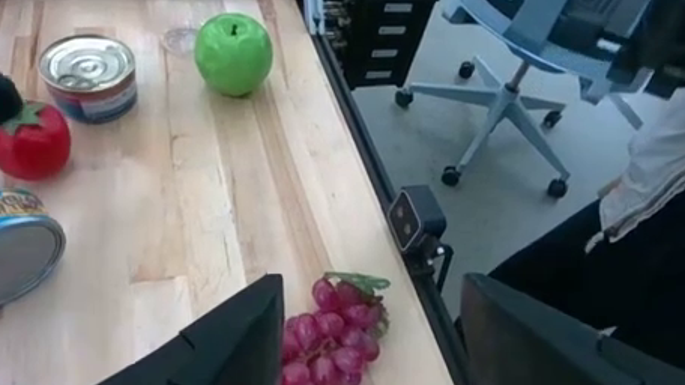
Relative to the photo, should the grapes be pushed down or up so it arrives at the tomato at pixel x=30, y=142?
up
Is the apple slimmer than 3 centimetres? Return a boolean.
false
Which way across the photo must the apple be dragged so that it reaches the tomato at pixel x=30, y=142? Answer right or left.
left
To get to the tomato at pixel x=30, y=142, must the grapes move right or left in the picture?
left
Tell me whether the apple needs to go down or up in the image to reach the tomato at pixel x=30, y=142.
down
